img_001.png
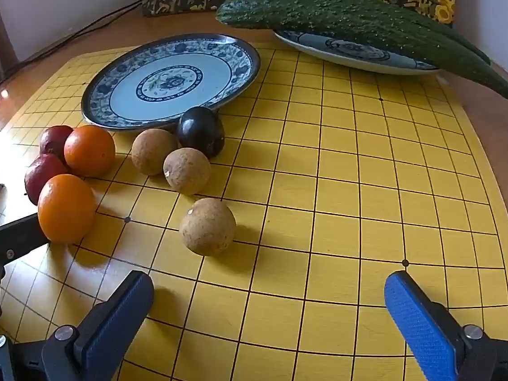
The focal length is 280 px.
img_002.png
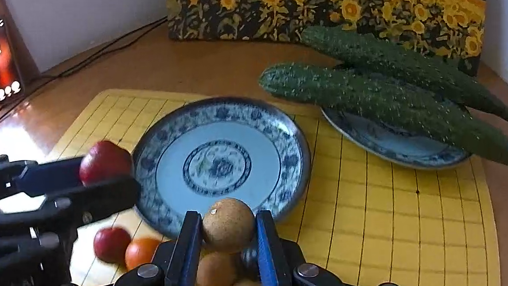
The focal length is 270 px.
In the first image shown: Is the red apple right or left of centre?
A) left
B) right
A

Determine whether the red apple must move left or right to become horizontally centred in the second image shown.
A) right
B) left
A

